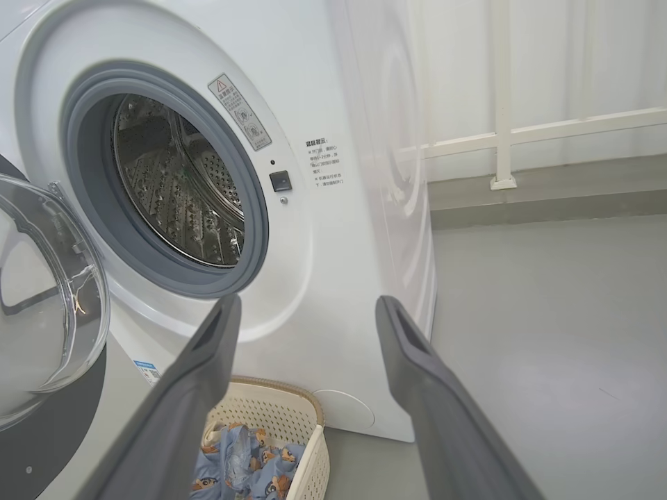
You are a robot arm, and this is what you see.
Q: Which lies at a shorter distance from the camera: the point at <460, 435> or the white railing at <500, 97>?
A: The point at <460, 435>
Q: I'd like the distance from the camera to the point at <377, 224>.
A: 37.9 cm
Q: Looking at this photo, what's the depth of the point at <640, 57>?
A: 97.8 cm
